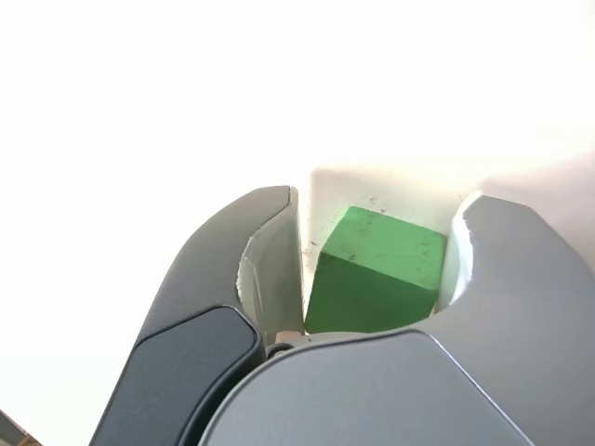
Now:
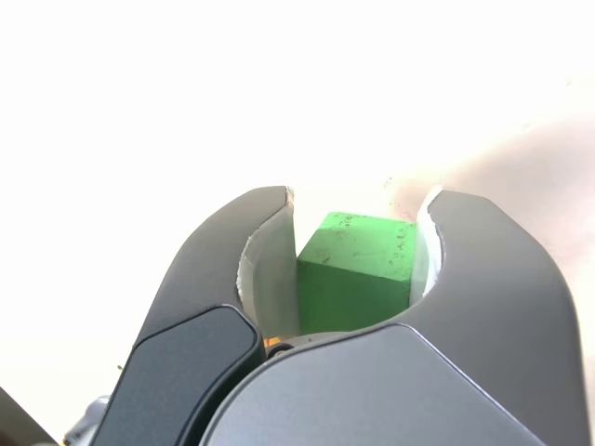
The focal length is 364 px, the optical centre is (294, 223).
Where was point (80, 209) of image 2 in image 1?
[54, 286]
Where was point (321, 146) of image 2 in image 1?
[275, 181]
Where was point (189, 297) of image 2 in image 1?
on the gripper
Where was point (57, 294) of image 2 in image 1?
[65, 371]
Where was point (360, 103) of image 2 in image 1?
[311, 111]
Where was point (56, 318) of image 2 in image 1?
[73, 393]
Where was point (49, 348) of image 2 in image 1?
[78, 422]
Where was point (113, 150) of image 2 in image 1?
[60, 221]
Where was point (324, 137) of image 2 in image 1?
[276, 167]
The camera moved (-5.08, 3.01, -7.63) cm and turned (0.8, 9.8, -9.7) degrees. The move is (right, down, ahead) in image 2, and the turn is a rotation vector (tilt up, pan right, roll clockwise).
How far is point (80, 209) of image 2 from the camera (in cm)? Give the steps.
Same point in image 1: (54, 286)
Lens distortion: small
Corrected for the turn = (54, 286) rotated by (-0.8, -9.8, 9.7) degrees = (-58, 248)
Disparity in x = -58 − 80 = -138 px
Pixels from centre = -58 − 294 = -352 px
Depth = (focal length × move right − pixels from centre × move ahead) ÷ disparity = (364 × (-5.08) − (-352) × (-7.63)) ÷ (-138) = (-1849.12 − 2685.76) ÷ (-138) = -4534.88 ÷ (-138) = 32.9 cm
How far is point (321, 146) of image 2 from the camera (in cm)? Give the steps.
Same point in image 1: (275, 181)
Lens distortion: small
Corrected for the turn = (275, 181) rotated by (-0.8, -9.8, 9.7) degrees = (219, 177)
Disparity in x = 219 − 321 = -102 px
Pixels from centre = 219 − 294 = -75 px
Depth = (focal length × move right − pixels from centre × move ahead) ÷ disparity = (364 × (-5.08) − (-75) × (-7.63)) ÷ (-102) = (-1849.12 − 572.25) ÷ (-102) = -2421.37 ÷ (-102) = 23.7 cm
